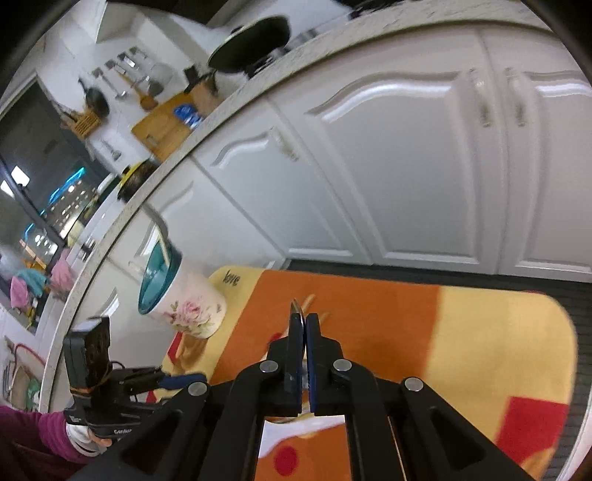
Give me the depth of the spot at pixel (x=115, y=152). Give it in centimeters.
I'd say 84.3 cm.

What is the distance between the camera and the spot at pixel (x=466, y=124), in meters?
Estimated at 0.258 m.

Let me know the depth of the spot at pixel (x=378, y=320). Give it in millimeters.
It's roughly 208 mm from the lens.

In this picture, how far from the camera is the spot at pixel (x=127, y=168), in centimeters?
It's roughly 81.2 cm from the lens.

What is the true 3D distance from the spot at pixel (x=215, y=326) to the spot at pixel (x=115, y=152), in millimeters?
They're about 1234 mm apart.

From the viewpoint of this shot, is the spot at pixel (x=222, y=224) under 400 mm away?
no

